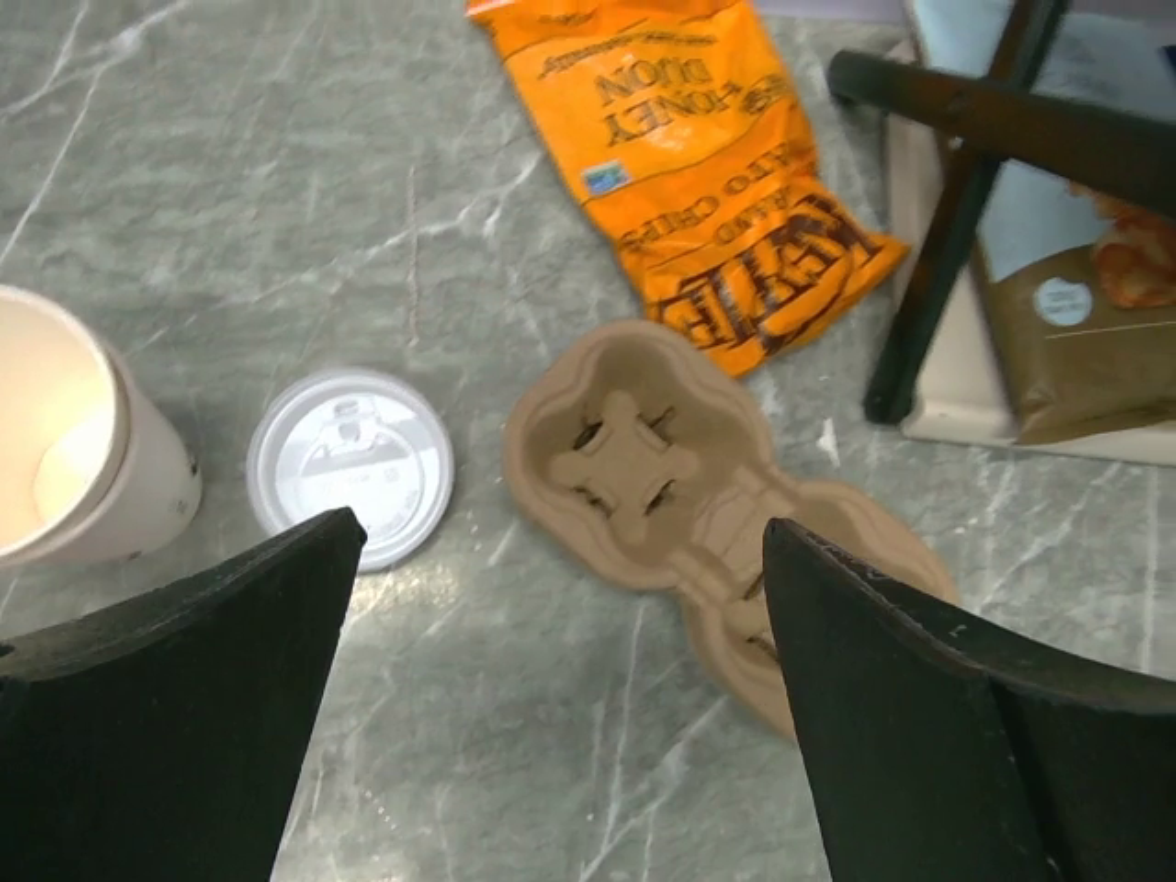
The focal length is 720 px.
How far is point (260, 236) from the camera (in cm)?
37.2
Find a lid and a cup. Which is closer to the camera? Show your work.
Lid: at (350, 436), depth ≈ 34.3 cm
Cup: at (100, 478), depth ≈ 21.7 cm
Compare the depths: 21.7 < 34.3
Closer: cup
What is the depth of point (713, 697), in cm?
35.7
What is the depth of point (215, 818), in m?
0.10
